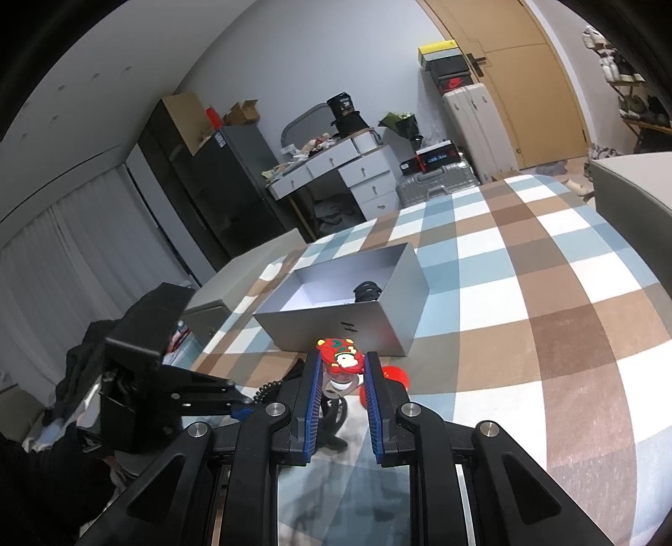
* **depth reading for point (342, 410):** 0.19 meters
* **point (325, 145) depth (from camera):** 1.66 meters
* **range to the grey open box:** 0.23 meters
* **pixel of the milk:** milk not visible
